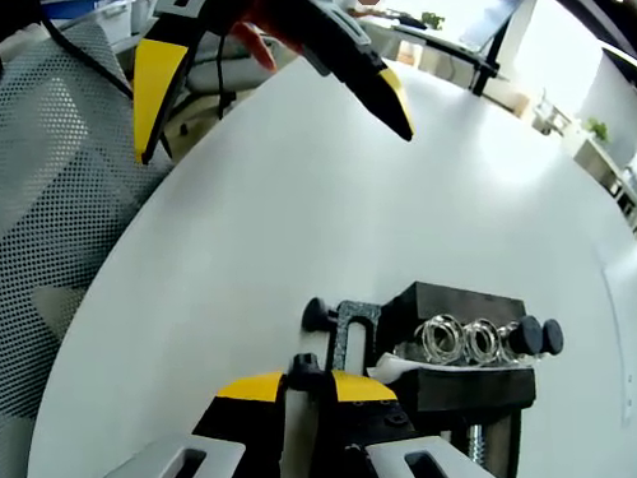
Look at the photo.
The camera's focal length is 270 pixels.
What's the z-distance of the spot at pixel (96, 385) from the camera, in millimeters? 94 mm.
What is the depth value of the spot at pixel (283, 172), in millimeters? 213 mm.
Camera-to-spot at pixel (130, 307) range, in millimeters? 126 mm.
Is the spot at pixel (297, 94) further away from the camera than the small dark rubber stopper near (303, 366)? Yes.
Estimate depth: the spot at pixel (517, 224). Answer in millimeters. 236 mm.
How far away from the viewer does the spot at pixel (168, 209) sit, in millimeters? 172 mm.
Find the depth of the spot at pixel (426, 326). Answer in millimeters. 101 mm.
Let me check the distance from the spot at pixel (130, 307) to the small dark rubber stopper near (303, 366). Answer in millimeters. 105 mm.
